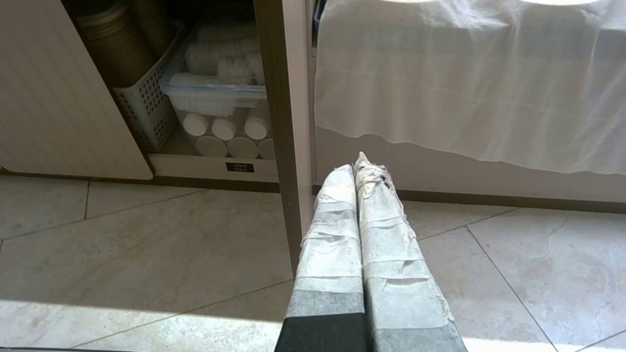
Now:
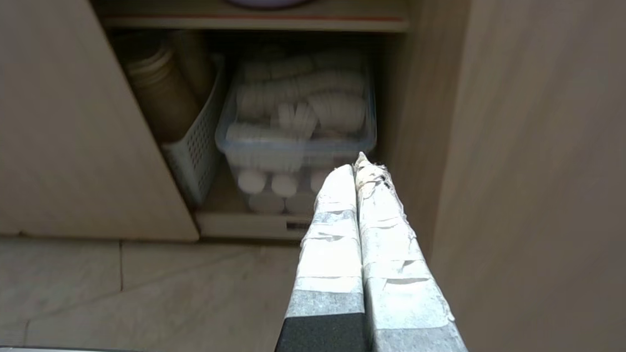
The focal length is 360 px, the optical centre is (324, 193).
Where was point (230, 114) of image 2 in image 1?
[179, 67]
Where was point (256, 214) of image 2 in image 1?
[202, 156]
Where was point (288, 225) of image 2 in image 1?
[228, 166]
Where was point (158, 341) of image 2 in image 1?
[110, 258]
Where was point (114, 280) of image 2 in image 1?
[79, 211]
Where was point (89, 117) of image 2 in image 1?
[46, 54]
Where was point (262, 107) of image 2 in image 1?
[208, 62]
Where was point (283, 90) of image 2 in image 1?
[227, 48]
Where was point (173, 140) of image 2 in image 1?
[125, 86]
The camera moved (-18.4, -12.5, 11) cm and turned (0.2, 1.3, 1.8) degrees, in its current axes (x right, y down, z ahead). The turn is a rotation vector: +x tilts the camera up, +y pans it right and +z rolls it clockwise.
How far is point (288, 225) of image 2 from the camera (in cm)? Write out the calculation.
Match in image 1: (228, 166)
Lens distortion: small
Corrected for the turn = (228, 166) rotated by (-0.2, -1.3, -1.8) degrees = (218, 170)
Shift in x = 218 − 288 = -70 px
Pixels from centre = 218 − 324 = -106 px
Depth = (focal length × move right − pixels from centre × move ahead) ÷ shift = (360 × (-18.4) − (-106) × 11) ÷ (-70) = (-6624 − (-1166)) ÷ (-70) = -5458 ÷ (-70) = 78.0 cm
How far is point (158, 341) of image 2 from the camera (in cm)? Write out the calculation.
Match in image 1: (110, 258)
Lens distortion: small
Corrected for the turn = (110, 258) rotated by (-0.2, -1.3, -1.8) degrees = (101, 267)
Shift in y = 267 − 341 = -74 px
Pixels from centre = 267 − 193 = 74 px
Depth = (focal length × move down − pixels from centre × move ahead) ÷ shift = (360 × (-12.5) − 74 × 11) ÷ (-74) = (-4500 − 814) ÷ (-74) = -5314 ÷ (-74) = 71.8 cm
